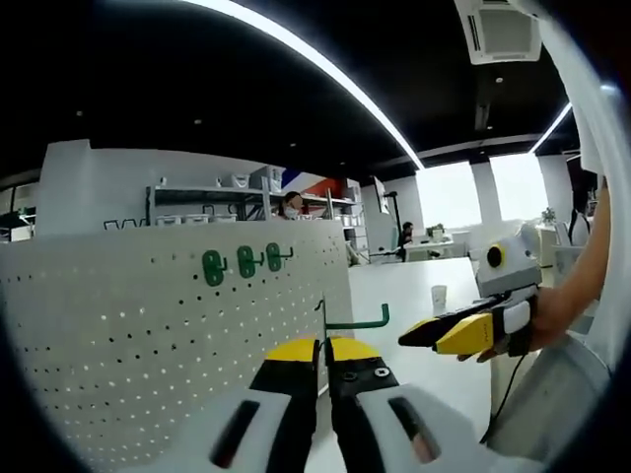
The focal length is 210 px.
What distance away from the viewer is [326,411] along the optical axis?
0.308 m

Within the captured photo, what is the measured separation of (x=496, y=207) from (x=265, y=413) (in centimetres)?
607.3

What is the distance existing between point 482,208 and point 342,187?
12.499ft

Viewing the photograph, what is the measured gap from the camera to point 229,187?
242.3 cm

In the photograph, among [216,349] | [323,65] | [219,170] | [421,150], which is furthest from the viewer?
[421,150]

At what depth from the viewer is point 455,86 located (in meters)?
1.937

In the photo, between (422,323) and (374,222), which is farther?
(374,222)

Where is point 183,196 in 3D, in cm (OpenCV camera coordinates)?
(-159.2, -52.2, 206.2)

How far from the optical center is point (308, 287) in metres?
0.375

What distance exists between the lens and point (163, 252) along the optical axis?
0.187 metres

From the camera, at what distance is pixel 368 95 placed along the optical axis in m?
1.948

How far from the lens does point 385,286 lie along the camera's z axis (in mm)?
1205

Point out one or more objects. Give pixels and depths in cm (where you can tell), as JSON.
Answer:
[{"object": "green hook", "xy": [385, 315]}, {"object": "bench", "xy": [449, 382], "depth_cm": 29.8}, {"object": "pegboard", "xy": [148, 334]}]

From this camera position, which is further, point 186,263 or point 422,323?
point 186,263

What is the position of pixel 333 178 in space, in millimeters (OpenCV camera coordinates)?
(383, -1560, 5103)

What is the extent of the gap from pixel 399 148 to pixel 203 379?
16.392ft

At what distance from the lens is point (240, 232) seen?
27.5cm

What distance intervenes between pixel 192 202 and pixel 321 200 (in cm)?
211.7
